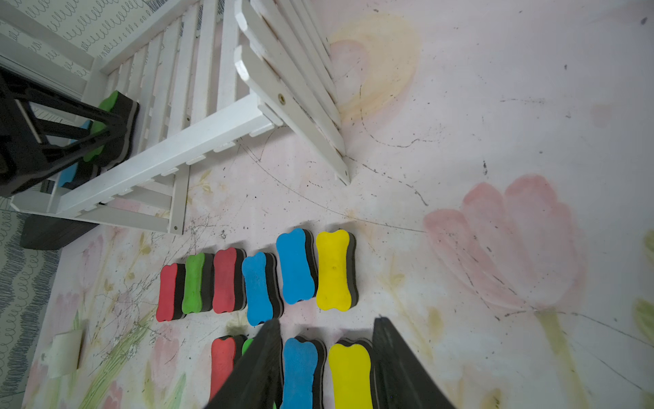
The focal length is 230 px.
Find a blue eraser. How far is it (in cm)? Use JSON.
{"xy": [294, 243], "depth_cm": 25.5}
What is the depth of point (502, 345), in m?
0.174
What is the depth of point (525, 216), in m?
0.187
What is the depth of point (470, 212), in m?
0.204
